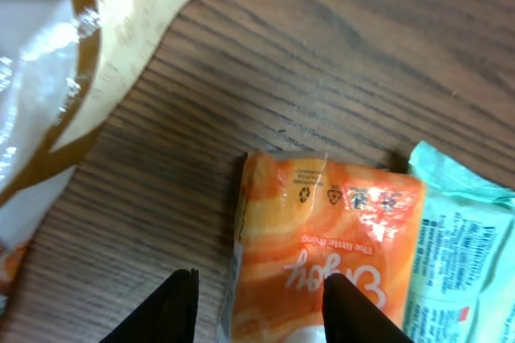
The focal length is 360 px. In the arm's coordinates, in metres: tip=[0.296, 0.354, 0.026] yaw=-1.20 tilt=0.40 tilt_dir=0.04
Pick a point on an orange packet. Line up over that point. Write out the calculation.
Orange packet: at (328, 215)
Where the gripper would land: (259, 282)
Gap right in the image ~ 0.019 m
Gap up in the image ~ 0.018 m
Image right, in the arm's axes = (cos(yaw), sin(yaw)) = (cos(-1.20), sin(-1.20)) = (0.362, -0.932)
Image up, in the arm's axes = (-sin(yaw), cos(yaw)) = (0.932, 0.362)
Move = gap right * image right + gap up * image up = 0.019 * (0.362, -0.932) + 0.018 * (0.932, 0.362) = (0.024, -0.011) m
Target = tip + move = (0.296, 0.354) + (0.024, -0.011) = (0.320, 0.343) m
Length of the move = sqrt(0.024**2 + (-0.011)**2) = 0.026 m
Lined up to begin with (within 0.02 m)? 0.026 >= 0.02, so no
